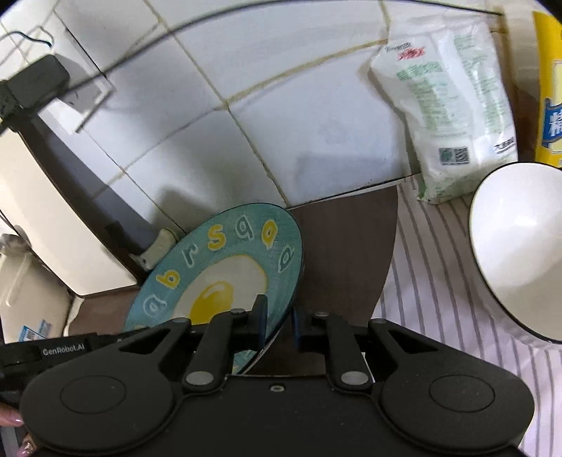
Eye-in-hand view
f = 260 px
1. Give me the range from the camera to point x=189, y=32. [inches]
around 5.6 in
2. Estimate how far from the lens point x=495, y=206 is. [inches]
around 4.7 in
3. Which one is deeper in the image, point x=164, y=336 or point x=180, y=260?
point x=180, y=260
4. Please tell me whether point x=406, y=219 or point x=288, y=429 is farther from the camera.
point x=406, y=219
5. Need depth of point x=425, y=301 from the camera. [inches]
around 6.1 in
